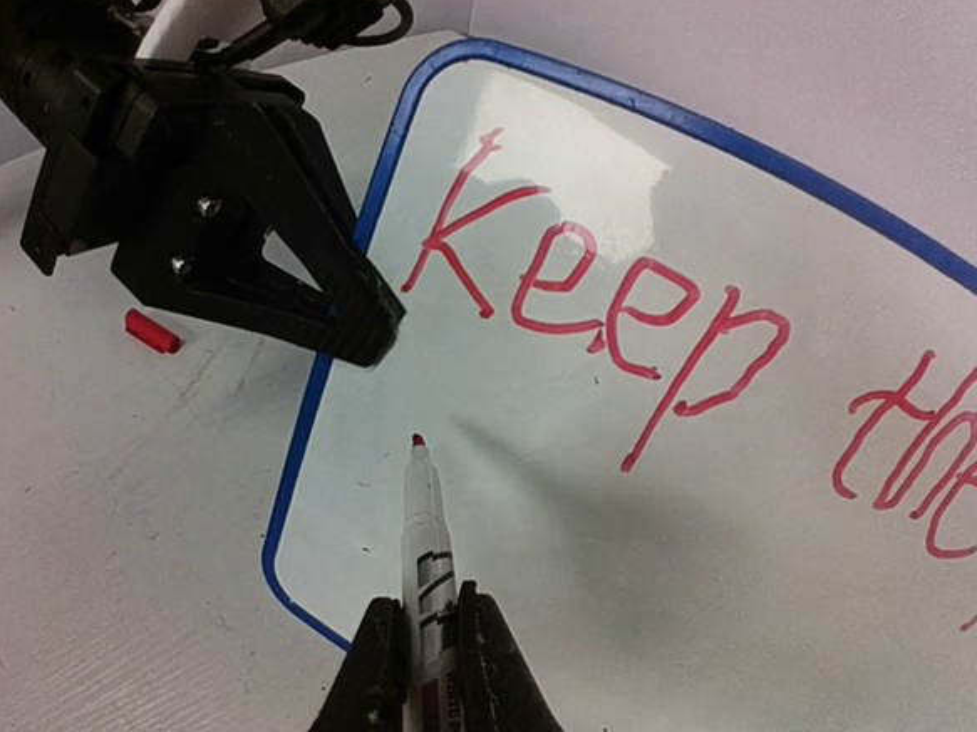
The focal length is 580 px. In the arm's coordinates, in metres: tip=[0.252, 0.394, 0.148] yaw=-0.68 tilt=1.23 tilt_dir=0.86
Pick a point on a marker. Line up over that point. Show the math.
Marker: pixel (431, 590)
Spot straight below the gripper: (440, 623)
Offset right in the image ~ -0.003 m
Offset up in the image ~ 0.003 m
Image right, in the arm's axes = (cos(yaw), sin(yaw)) = (cos(-0.68), sin(-0.68)) = (0.778, -0.629)
Image up, in the arm's axes = (-sin(yaw), cos(yaw)) = (0.629, 0.778)
Move = offset right * image right + offset up * image up = -0.003 * (0.778, -0.629) + 0.003 * (0.629, 0.778) = (0.000, 0.004) m
Target = tip + move = (0.252, 0.394) + (0.000, 0.004) = (0.252, 0.398) m
Distance to move = sqrt(0.000**2 + 0.004**2) = 0.004 m
Lined up to begin with (within 0.02 m)? 0.004 < 0.02, so yes
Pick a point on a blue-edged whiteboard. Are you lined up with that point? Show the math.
Blue-edged whiteboard: pixel (681, 367)
Spot straight below the gripper: (440, 623)
Offset right in the image ~ 0.057 m
Offset up in the image ~ 0.054 m
Image right, in the arm's axes = (cos(yaw), sin(yaw)) = (cos(-0.68), sin(-0.68)) = (0.778, -0.629)
Image up, in the arm's axes = (-sin(yaw), cos(yaw)) = (0.629, 0.778)
Move = offset right * image right + offset up * image up = 0.057 * (0.778, -0.629) + 0.054 * (0.629, 0.778) = (0.078, 0.006) m
Target = tip + move = (0.252, 0.394) + (0.078, 0.006) = (0.330, 0.400) m
Distance to move = sqrt(0.078**2 + 0.006**2) = 0.078 m
Lined up (within 0.02 m)? 0.078 >= 0.02, so no
